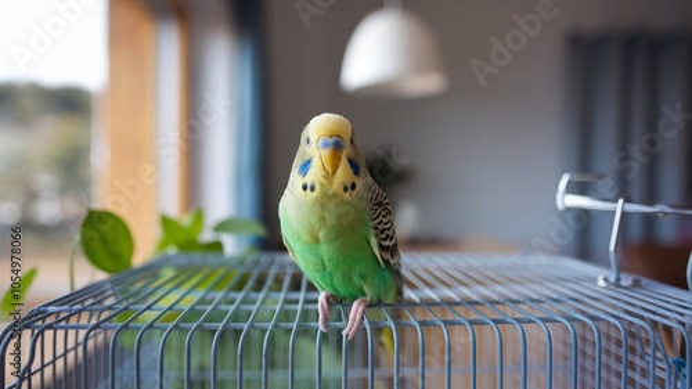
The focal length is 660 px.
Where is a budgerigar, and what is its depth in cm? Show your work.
Pixel: (339, 222)
Opposite edges: (317, 116), (353, 335)
Span in pixels = sqrt((353 - 317)^2 + (335 - 116)^2) = 222 px
Actual span ≈ 11.0 cm
Distance = focal length * actual span / span in pixels = 660 * 11.0 / 222 = 32.7 cm
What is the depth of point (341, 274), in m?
0.34
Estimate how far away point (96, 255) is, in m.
0.41
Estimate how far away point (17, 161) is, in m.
0.47
